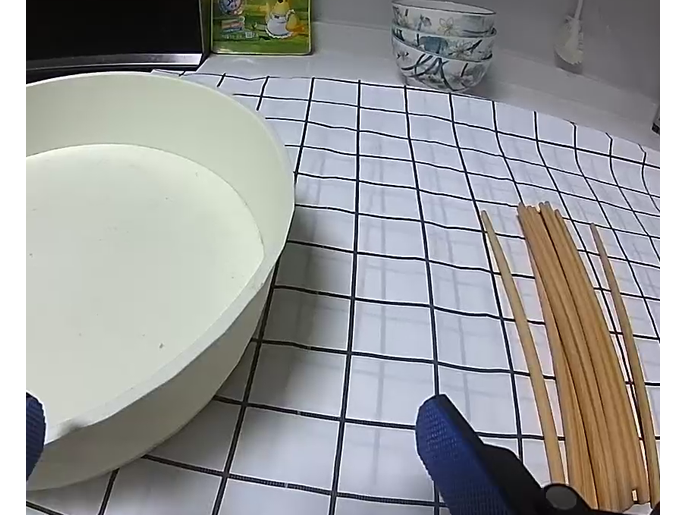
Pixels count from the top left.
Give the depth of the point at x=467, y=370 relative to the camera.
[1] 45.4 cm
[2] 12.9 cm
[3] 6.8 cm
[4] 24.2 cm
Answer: 4
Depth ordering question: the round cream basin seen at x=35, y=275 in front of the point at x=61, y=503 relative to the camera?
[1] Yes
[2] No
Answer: 2
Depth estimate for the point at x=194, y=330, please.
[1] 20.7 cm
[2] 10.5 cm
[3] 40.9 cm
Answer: 1
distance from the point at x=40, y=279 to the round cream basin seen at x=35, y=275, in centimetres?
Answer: 0.5 cm.
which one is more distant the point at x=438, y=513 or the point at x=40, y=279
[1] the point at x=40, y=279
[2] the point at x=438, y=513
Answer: 1
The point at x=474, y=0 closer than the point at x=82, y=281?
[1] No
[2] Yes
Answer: 1
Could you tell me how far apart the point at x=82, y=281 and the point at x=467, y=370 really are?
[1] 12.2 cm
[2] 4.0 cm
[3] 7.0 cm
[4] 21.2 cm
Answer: 4
